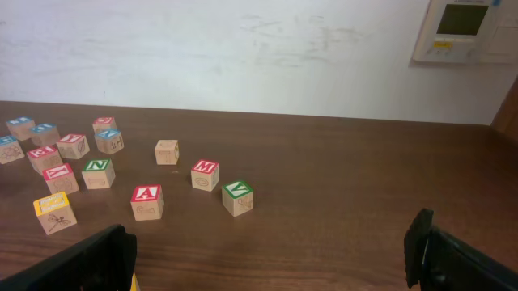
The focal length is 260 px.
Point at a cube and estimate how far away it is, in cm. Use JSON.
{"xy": [236, 191], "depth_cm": 33.1}
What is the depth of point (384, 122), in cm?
61.4
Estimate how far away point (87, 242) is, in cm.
7.4
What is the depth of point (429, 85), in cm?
58.5
